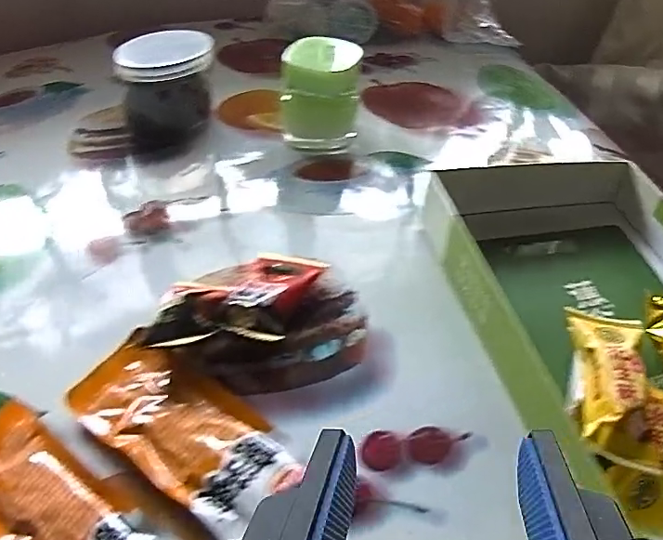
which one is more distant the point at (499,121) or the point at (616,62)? Of the point at (499,121) and the point at (616,62), the one sitting further away is the point at (616,62).
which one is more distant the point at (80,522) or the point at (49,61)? Of the point at (80,522) and the point at (49,61), the one sitting further away is the point at (49,61).
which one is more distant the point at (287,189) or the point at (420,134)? Of the point at (287,189) and the point at (420,134), the one sitting further away is the point at (420,134).
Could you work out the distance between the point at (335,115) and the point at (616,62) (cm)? The estimated distance from the point at (616,62) to the point at (335,115) is 52.1cm.
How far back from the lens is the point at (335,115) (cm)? The image puts the point at (335,115) at a depth of 36.9cm.
